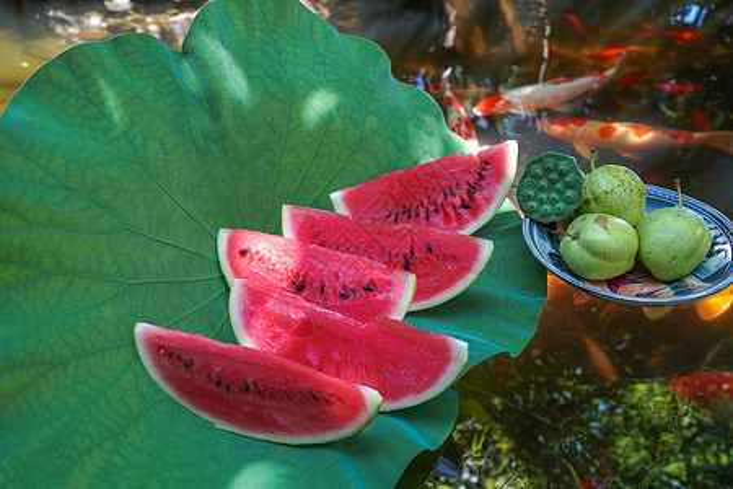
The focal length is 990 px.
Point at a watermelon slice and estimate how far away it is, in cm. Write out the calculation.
Position in the image: (253, 388)
Opposite edges: (139, 352), (367, 424)
Size in the image = √((367 − 139)² + (424 − 352)²) = 239 px
Physical size ≈ 20.7 cm
Depth = focal length × physical size ÷ size in the image = 990 × 20.7 ÷ 239 = 85.7 cm
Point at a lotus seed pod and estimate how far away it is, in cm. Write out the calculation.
Position in the image: (549, 188)
Opposite edges: (530, 217), (572, 157)
Size in the image = √((572 − 530)² + (217 − 157)²) = 73 px
Physical size ≈ 7.5 cm
Depth = focal length × physical size ÷ size in the image = 990 × 7.5 ÷ 73 = 101.7 cm
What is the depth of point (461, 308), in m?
0.99
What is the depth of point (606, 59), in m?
1.52
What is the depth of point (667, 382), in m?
0.98
